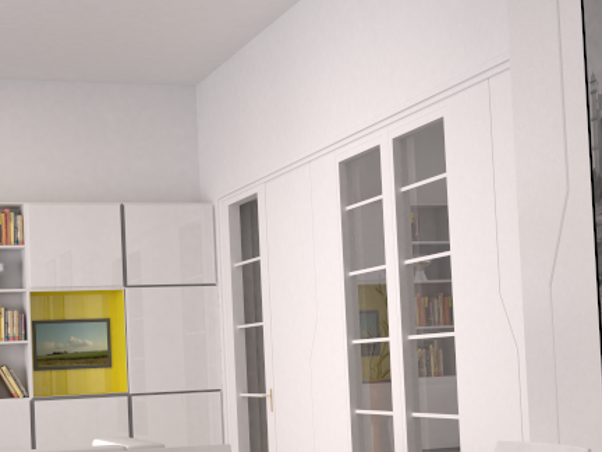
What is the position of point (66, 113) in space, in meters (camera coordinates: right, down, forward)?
(-1.87, -0.89, 9.87)

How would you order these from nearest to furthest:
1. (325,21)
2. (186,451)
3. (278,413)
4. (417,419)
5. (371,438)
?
(186,451) → (417,419) → (371,438) → (325,21) → (278,413)

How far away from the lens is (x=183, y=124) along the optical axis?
33.5 feet

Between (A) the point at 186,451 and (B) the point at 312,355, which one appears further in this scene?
(B) the point at 312,355

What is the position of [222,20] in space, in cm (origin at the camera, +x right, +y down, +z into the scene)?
(-53, -137, 838)

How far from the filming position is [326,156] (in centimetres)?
760

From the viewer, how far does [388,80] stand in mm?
6770

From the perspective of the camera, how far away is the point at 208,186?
997cm

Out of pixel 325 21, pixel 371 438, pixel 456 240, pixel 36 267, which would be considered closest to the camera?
pixel 456 240

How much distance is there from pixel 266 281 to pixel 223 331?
105 centimetres

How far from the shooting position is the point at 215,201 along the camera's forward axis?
979cm

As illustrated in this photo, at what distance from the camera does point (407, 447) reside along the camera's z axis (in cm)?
655

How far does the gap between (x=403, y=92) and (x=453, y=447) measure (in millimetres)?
1874

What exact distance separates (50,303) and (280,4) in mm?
3083

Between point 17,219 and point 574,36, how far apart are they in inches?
219

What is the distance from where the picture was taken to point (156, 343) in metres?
9.50

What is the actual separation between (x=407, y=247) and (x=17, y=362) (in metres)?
4.00

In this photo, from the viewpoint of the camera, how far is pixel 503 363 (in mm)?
5605

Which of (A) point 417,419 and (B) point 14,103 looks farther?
(B) point 14,103

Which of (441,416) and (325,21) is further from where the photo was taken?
(325,21)

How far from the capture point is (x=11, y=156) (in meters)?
9.67

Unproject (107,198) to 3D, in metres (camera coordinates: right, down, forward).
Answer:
(-1.55, -0.21, 9.90)

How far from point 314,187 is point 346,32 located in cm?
103
